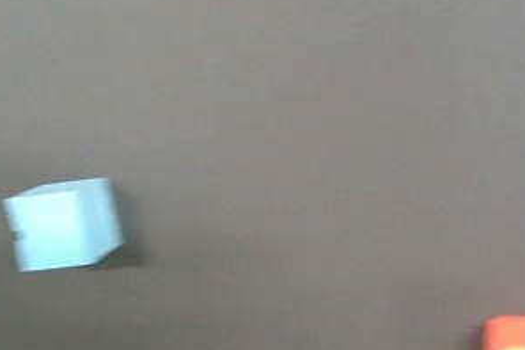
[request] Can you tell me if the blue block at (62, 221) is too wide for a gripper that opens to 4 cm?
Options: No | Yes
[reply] Yes
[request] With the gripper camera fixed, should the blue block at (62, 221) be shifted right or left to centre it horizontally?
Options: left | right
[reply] right
